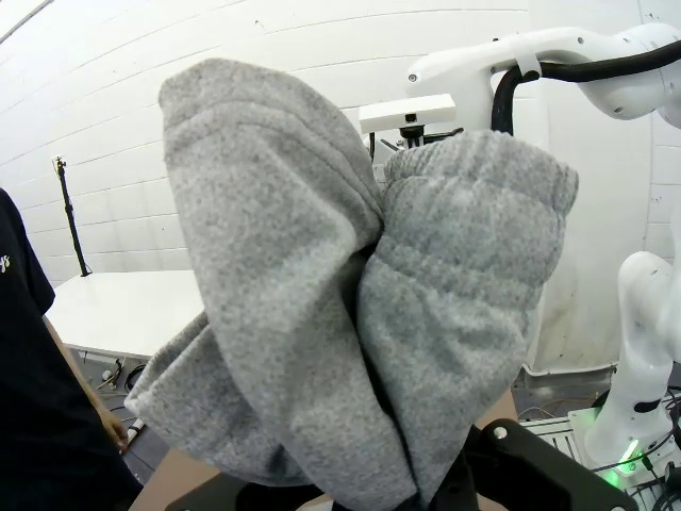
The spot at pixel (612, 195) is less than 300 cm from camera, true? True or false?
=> true
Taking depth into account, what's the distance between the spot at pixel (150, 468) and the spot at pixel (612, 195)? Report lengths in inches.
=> 98.9
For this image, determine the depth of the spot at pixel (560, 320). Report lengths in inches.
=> 64.2
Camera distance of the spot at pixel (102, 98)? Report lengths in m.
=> 1.664
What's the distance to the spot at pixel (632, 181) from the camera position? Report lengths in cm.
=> 134.4
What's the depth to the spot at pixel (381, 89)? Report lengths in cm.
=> 150.7
